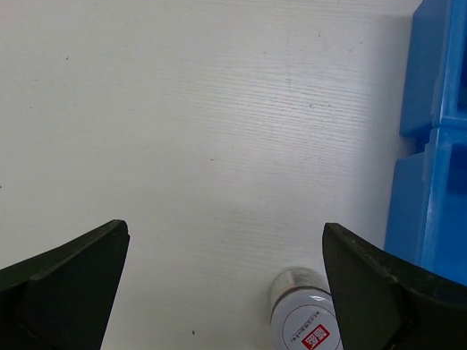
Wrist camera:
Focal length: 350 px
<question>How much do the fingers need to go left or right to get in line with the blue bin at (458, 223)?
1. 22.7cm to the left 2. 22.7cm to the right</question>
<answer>2.</answer>
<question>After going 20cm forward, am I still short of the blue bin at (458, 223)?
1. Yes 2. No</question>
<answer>2.</answer>
